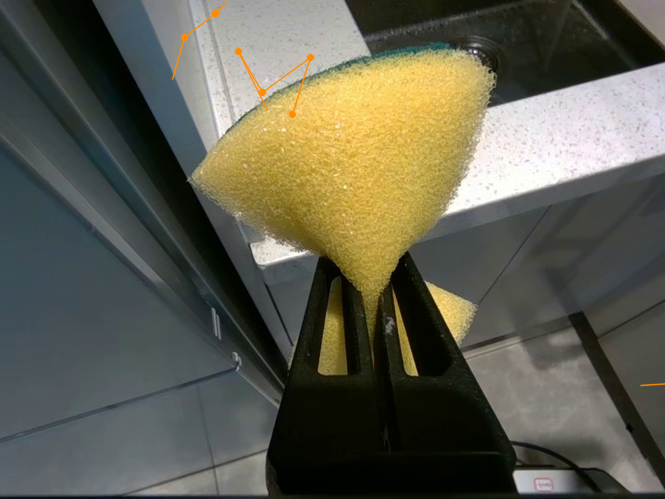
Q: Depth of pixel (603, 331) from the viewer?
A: roughly 100.1 cm
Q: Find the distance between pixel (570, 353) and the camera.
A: roughly 100.8 cm
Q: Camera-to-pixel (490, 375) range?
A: roughly 99.1 cm
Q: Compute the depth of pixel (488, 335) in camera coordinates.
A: roughly 94.6 cm
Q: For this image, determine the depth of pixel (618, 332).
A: roughly 96.0 cm
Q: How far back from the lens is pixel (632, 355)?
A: roughly 94.2 cm
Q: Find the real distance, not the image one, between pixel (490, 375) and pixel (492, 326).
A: roughly 16.2 cm
